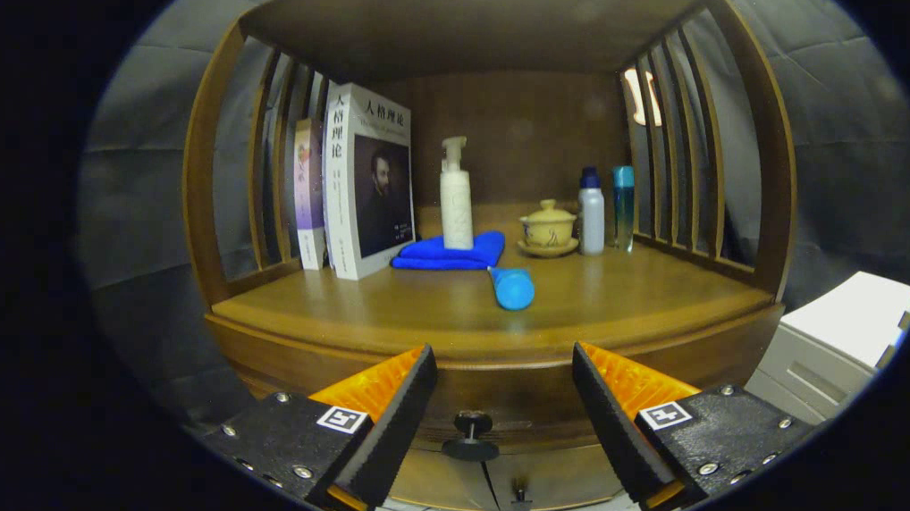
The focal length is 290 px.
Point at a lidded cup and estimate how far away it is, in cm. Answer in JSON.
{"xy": [548, 229], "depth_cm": 38.7}
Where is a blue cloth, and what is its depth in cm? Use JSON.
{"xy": [448, 252], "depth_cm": 36.5}
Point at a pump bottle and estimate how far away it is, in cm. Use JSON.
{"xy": [456, 196], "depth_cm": 40.5}
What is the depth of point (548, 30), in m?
0.319
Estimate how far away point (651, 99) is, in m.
0.369
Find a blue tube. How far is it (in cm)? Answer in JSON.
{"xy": [511, 287], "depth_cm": 22.2}
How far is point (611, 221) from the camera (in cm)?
45.9
